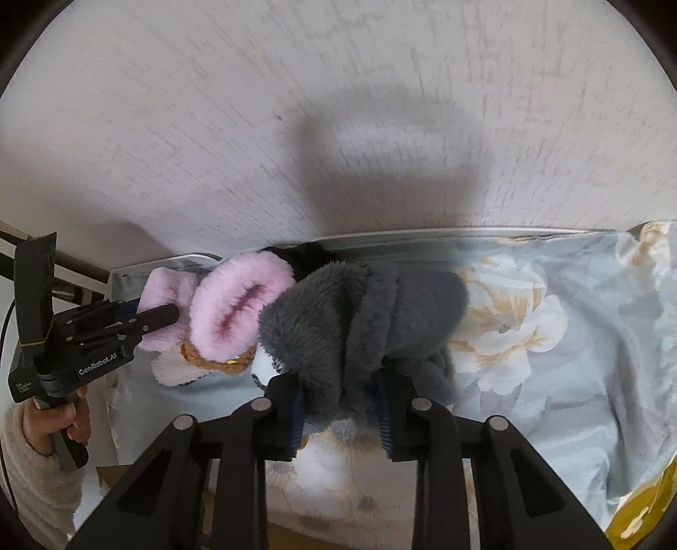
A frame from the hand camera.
more distant of point (331, 402) / point (346, 440)	point (346, 440)
depth of point (398, 425)	6.8 cm
point (541, 318) vs point (399, 334) depth delta	5.8 cm
